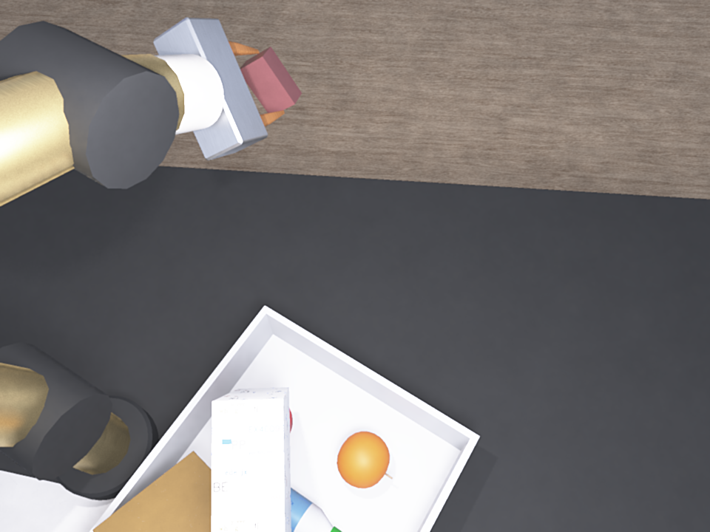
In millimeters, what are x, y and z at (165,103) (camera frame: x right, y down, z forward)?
(-141, -122, 442)

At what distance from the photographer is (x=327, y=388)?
2.514ft

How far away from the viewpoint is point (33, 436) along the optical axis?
20.02 inches

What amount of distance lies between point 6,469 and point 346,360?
17.21 inches

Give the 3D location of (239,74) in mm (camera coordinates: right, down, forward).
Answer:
(-111, -183, 568)

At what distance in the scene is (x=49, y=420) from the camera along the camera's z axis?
1.681 feet

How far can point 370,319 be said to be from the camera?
2.677 feet

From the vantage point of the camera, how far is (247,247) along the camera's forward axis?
870 mm

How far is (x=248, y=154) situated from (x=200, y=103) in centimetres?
124.4

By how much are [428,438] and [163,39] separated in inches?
21.09

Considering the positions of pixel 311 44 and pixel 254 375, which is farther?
pixel 311 44

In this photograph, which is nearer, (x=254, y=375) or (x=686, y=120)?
(x=254, y=375)

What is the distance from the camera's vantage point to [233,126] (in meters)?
0.544

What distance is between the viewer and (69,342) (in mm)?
801

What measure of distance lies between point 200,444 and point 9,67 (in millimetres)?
487

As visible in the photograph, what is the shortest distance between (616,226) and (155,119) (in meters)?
0.701

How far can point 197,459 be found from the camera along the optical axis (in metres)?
0.637

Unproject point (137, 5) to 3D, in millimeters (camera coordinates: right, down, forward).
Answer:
(-742, -891, 2026)

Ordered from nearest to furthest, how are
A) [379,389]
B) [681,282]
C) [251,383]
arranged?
1. [379,389]
2. [251,383]
3. [681,282]

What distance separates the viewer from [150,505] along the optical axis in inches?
23.62

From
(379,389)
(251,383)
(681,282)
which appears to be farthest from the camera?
(681,282)

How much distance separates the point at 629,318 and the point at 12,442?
743 mm

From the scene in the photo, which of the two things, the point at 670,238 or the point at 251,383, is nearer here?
the point at 251,383
